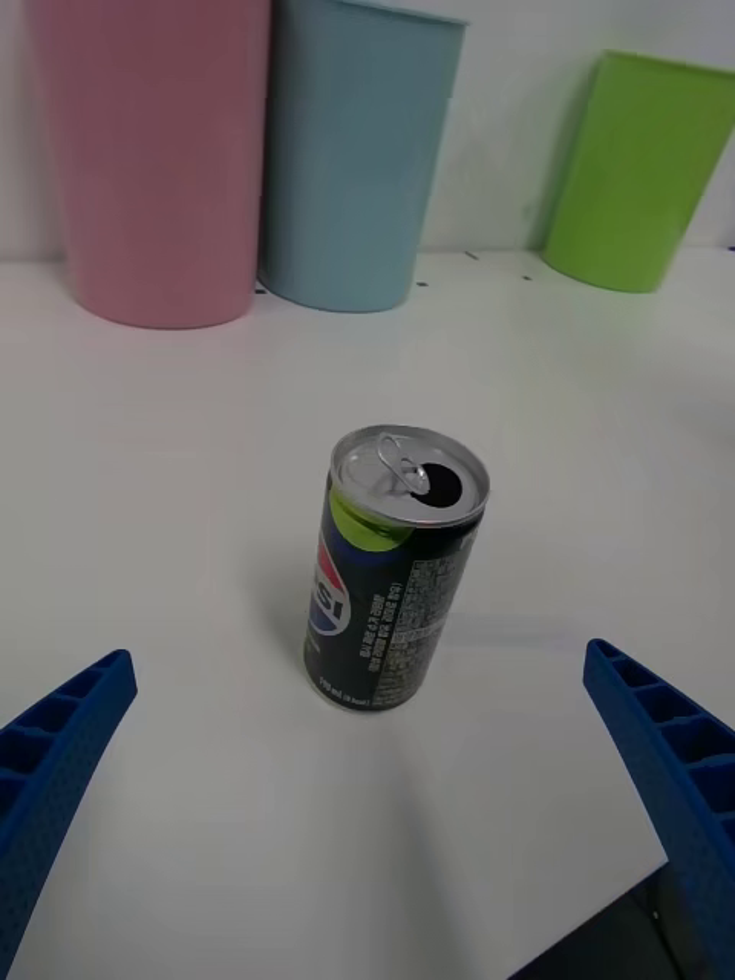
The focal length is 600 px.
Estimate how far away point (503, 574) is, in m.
0.310
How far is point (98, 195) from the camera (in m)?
0.410
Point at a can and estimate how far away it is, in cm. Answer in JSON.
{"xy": [397, 532], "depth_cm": 17.9}
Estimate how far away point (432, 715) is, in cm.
24.3
